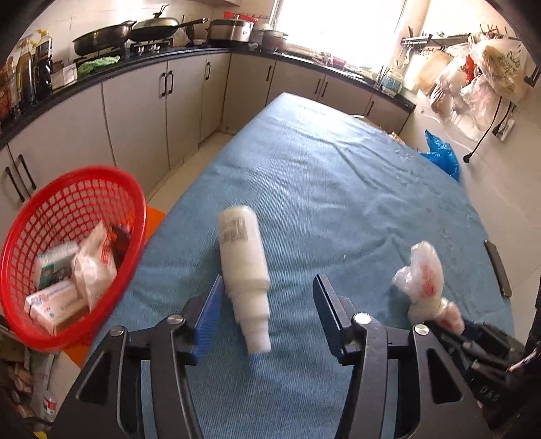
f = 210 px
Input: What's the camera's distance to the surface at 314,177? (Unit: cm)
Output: Approximately 24.7 cm.
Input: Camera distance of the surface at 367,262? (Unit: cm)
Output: It's roughly 18.0 cm from the lens.
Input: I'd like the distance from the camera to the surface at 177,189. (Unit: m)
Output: The surface at 177,189 sits about 1.139 m away.
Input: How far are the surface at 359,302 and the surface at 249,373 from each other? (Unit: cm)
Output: I'd say 10.3 cm.
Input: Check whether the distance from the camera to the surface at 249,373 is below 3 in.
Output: no
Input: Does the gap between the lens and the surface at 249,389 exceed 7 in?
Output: no
